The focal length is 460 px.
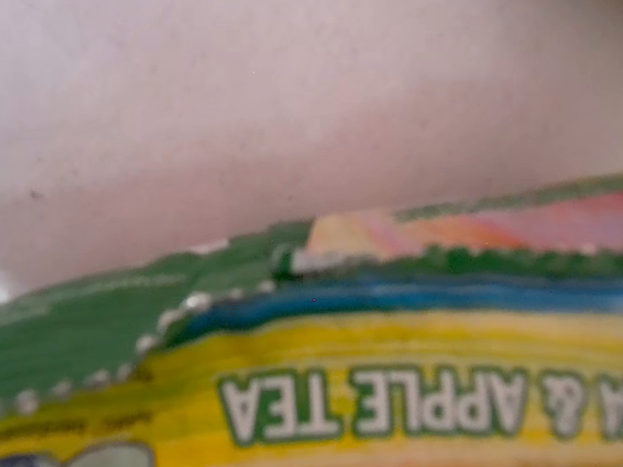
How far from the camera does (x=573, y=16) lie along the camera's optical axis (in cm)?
7.6

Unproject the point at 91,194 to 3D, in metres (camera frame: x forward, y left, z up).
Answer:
(0.068, 0.032, 0.005)

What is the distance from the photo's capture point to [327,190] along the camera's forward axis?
0.08 metres

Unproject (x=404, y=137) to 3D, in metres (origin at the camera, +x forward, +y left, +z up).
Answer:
(0.076, -0.015, 0.014)

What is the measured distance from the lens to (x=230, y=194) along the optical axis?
7.2 cm

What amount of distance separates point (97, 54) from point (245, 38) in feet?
0.07

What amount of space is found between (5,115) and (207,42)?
28mm

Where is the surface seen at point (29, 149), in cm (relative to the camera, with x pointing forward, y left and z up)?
(6.4, 3.9, 1.1)

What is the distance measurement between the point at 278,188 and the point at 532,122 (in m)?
0.04

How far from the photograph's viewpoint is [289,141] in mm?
72

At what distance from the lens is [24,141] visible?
64mm

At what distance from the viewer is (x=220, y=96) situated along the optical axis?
67 mm

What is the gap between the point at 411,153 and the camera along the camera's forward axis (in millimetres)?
77

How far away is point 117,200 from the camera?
69 millimetres

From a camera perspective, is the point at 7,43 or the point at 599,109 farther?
the point at 599,109

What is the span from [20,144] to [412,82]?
0.06 metres

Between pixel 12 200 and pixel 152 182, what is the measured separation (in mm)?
20

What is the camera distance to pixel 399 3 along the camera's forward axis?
0.226 feet
